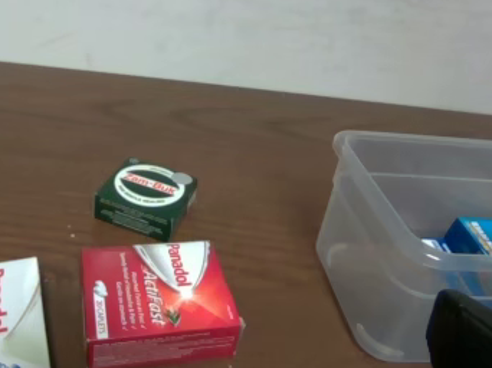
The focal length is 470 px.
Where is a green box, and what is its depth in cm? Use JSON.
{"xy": [146, 196], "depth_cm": 36.0}
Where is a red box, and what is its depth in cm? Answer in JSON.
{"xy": [161, 318], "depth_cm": 26.1}
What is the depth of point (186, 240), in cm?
36.3
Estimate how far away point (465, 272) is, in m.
0.24
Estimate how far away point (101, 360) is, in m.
0.25
